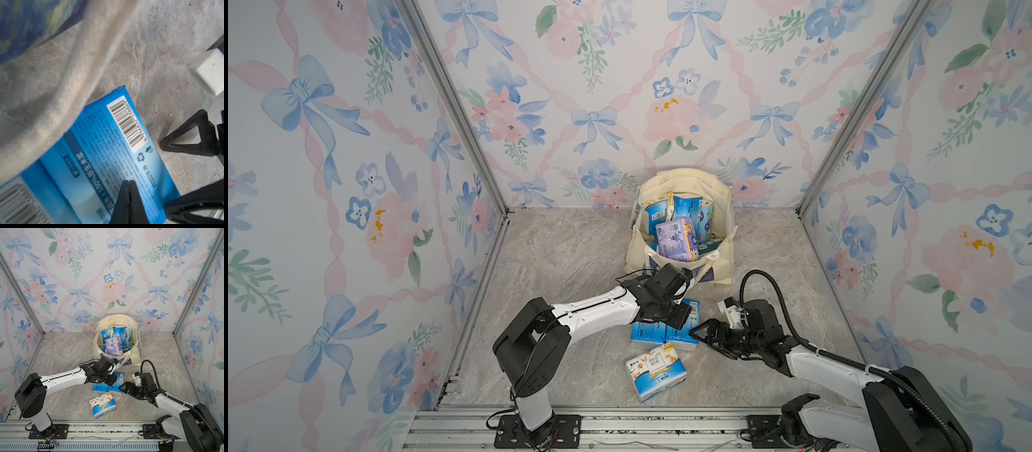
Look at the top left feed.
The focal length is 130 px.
fingertips to the blue pack seen at (107, 145) along approach axis: 19 millimetres
Camera frame vertical offset sign from the gripper axis for the blue pack seen at (107, 145): up
